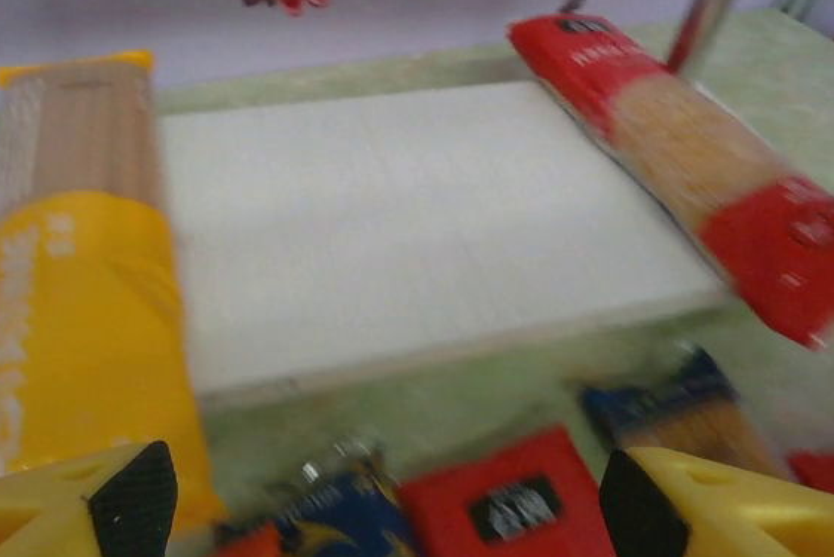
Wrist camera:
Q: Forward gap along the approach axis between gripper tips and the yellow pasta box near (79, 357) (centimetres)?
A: about 8.8 centimetres
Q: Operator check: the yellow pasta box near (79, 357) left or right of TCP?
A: left
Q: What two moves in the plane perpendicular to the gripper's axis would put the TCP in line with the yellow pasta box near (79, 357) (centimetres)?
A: 10.9 centimetres to the left, 5.7 centimetres down
